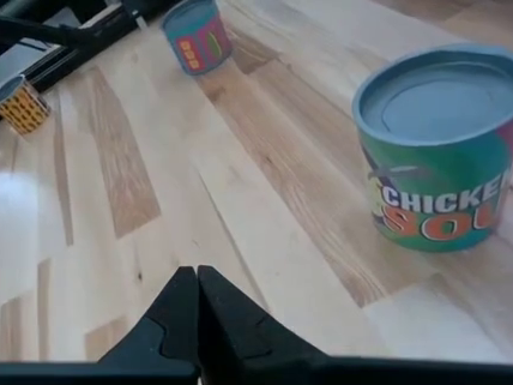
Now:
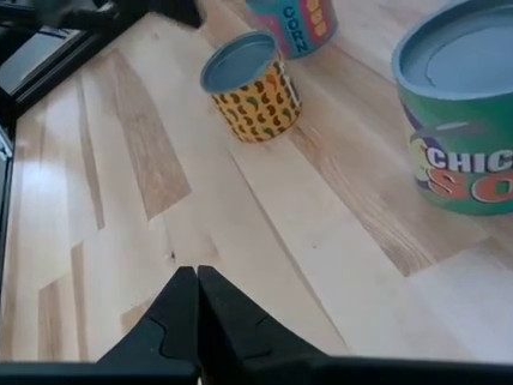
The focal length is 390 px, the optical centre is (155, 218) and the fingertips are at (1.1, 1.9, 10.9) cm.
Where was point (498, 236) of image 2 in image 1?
[443, 273]
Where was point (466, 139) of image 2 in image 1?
[416, 182]
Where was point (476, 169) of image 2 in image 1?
[425, 209]
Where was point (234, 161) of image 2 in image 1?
[205, 187]
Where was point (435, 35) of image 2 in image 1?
[391, 83]
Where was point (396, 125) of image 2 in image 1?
[354, 160]
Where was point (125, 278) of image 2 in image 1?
[91, 298]
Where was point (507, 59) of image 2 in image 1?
[452, 111]
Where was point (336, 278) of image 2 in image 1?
[296, 307]
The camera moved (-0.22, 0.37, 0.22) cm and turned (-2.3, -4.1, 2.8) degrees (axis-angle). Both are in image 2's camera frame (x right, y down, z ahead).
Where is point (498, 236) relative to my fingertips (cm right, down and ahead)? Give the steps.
Match in image 1: (443, 273)
Lens distortion: small
Corrected for the turn = (443, 273) rotated by (2.3, 4.1, -2.8) degrees = (489, 244)
Disparity in x = 489 − 498 = -9 px, too small to triangulate
Depth ≈ 18.8 cm
Right of the camera ≈ 16.8 cm
Down from the camera ≈ 0.9 cm
From the fingertips = (right, down, depth) − fingertips = (16.8, 0.9, 18.8) − (1.1, 1.9, 10.9) = (15.7, -1.0, 7.9) cm
Between the fingers? no
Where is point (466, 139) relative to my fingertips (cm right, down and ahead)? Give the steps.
Match in image 1: (416, 182)
Lens distortion: small, but the shift is too small to rely on once the turn is undone
Depth ≈ 16.3 cm
Right of the camera ≈ 13.2 cm
Down from the camera ≈ -3.4 cm
From the fingertips = (right, down, depth) − fingertips = (13.2, -3.4, 16.3) − (1.1, 1.9, 10.9) = (12.1, -5.3, 5.4) cm
Between the fingers? no
